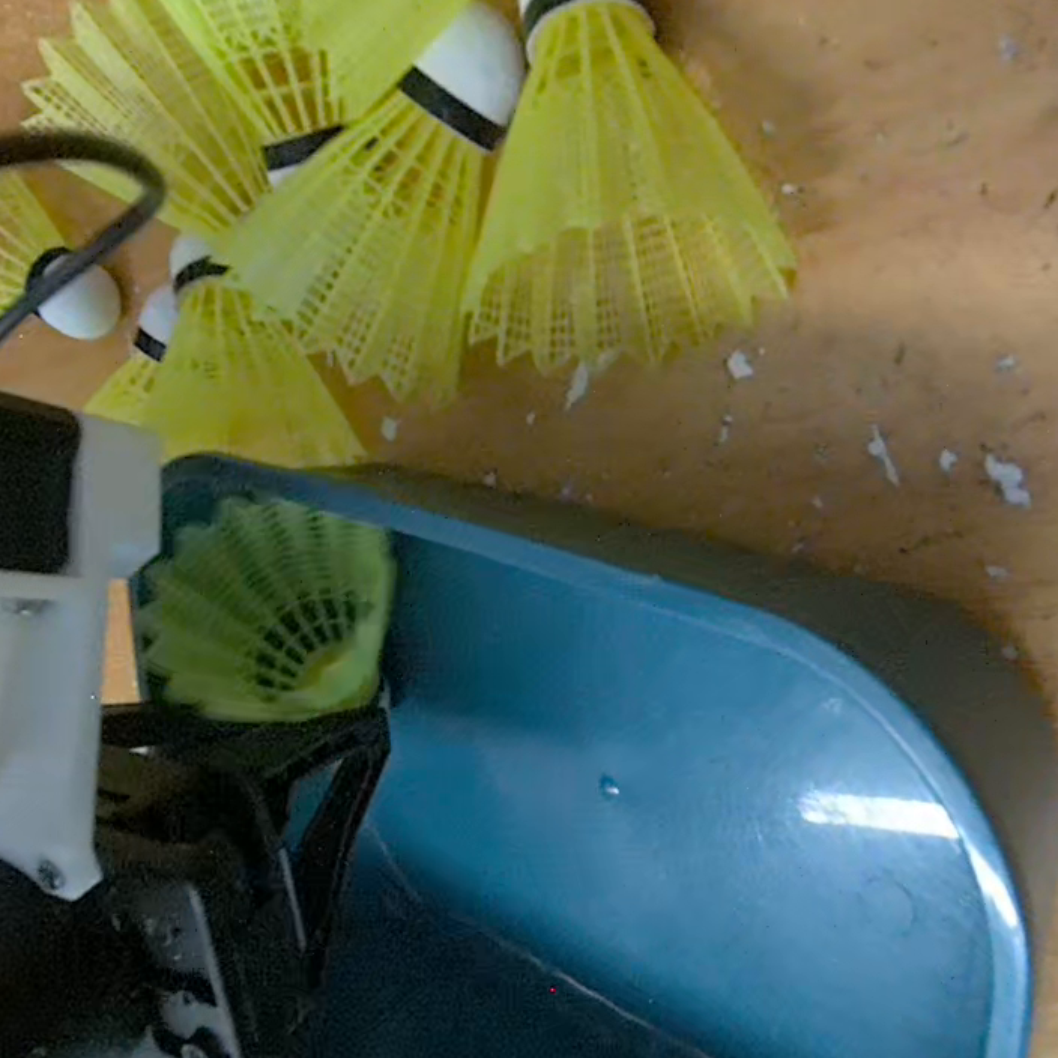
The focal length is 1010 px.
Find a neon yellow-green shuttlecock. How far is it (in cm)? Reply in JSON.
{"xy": [265, 621], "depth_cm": 27.4}
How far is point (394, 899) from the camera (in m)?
0.34
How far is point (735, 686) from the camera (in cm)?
23.3
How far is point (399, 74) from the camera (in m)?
0.21
